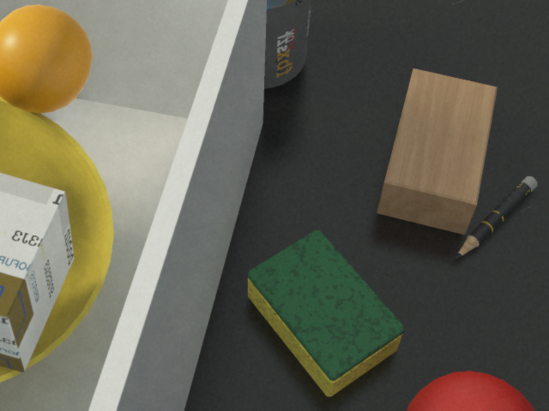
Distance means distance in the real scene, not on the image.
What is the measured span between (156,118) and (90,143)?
5.1 cm

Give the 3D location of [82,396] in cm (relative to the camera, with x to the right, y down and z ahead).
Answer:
(-11.3, 11.3, 50.8)

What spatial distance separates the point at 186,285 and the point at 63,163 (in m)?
0.129

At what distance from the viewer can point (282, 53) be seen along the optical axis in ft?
2.032

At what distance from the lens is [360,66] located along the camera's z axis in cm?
66.9

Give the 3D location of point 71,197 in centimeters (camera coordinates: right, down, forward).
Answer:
(-12.1, -0.5, 51.3)

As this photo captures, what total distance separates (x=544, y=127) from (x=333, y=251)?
0.213 meters

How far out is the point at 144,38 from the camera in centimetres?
57.0

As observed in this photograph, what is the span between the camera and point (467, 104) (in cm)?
59.9

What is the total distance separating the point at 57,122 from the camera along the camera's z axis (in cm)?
62.4

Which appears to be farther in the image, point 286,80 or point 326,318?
point 286,80

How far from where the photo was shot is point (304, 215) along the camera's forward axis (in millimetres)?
589

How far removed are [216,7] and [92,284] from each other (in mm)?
189

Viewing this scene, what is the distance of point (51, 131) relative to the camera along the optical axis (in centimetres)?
50.9

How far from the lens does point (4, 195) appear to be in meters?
0.396

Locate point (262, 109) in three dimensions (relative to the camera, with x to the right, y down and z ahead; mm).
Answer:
(-8, -69, 618)

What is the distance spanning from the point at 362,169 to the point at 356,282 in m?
0.115

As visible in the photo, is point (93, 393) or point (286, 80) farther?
point (286, 80)

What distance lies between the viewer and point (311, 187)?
602 millimetres

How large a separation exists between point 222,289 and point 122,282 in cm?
6.5
